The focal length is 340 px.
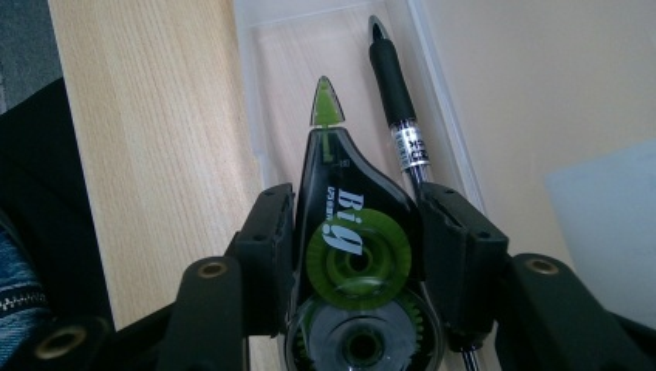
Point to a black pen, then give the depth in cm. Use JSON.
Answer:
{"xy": [393, 82], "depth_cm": 14.0}

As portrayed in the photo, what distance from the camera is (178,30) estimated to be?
0.539 ft

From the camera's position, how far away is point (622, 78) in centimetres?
14.5

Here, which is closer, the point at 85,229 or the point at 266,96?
the point at 266,96

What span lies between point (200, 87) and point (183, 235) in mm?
68

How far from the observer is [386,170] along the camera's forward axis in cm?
14.0

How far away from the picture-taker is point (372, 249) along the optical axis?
90mm

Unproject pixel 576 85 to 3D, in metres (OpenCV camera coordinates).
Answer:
(0.109, -0.044, 0.146)

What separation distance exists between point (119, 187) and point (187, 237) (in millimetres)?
39

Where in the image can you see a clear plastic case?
(266, 85)

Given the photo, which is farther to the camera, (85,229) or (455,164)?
(85,229)

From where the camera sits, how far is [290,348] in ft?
0.292

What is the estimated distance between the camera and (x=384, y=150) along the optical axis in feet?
0.467

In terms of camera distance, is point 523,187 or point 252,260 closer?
point 252,260

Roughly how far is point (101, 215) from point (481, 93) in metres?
0.172

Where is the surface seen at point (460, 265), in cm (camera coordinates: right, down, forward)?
(2.9, 1.7, 7.3)

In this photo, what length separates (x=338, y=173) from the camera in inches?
3.67

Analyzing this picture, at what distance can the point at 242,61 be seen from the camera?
0.517 feet

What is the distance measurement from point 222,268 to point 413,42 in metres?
0.135
